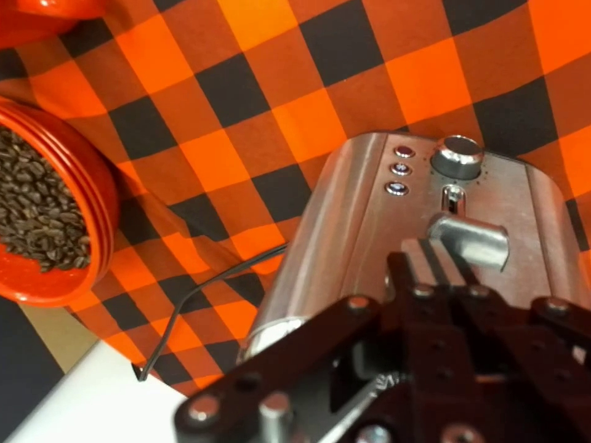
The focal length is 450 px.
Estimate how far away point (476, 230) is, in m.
0.180
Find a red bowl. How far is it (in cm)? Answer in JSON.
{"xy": [92, 172], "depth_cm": 30.8}
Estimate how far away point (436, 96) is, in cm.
27.2
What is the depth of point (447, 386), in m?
0.085
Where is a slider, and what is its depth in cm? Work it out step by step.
Pixel: (476, 240)
Opposite edges: (427, 230), (508, 251)
Span in pixels = √((508 - 427)² + (251 - 230)²) = 84 px
True span ≈ 3.3 cm
Distance from the camera = focal length · true span / span in pixels = 450 · 3.3 / 84 = 17.7 cm
